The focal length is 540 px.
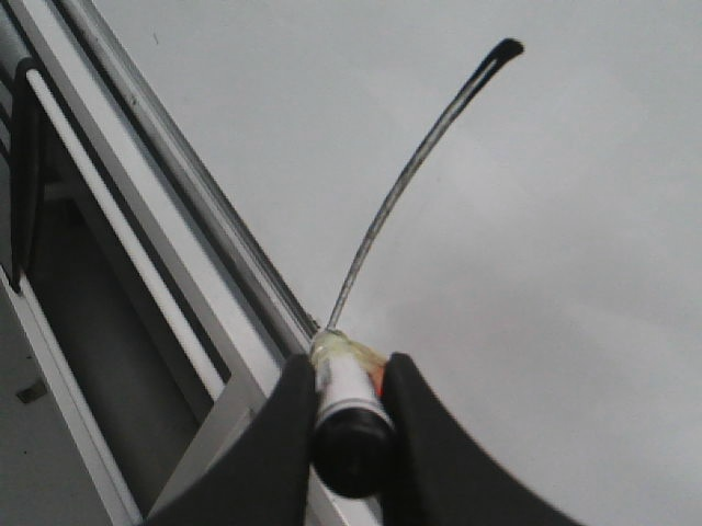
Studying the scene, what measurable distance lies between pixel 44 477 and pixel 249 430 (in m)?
0.965

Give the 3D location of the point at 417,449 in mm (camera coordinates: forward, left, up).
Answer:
(78, -9, -29)

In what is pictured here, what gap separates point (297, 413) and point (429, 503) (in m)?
0.029

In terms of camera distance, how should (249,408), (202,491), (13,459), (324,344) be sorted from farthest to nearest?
(13,459)
(249,408)
(324,344)
(202,491)

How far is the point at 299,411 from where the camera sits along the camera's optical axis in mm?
88

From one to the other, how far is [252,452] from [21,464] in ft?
3.220

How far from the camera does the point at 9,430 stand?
2.847 feet

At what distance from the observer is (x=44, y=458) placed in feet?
2.838

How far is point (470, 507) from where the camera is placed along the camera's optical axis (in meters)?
0.064

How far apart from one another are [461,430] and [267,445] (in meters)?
0.030

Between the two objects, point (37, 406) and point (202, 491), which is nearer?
point (202, 491)

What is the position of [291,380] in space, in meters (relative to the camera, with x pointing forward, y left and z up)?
(0.099, 0.012, -0.024)

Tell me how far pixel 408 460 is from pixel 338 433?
0.047 ft

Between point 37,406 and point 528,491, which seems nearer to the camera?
point 528,491

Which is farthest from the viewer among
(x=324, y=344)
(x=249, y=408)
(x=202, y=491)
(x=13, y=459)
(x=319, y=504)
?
(x=13, y=459)

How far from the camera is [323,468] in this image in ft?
0.293

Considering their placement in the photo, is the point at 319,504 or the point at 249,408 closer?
the point at 319,504

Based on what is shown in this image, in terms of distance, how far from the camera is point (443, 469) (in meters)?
0.073

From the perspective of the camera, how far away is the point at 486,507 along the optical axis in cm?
6.4

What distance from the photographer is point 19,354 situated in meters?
0.906

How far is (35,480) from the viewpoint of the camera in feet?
2.794

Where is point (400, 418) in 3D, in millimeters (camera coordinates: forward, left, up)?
(88, -7, -27)
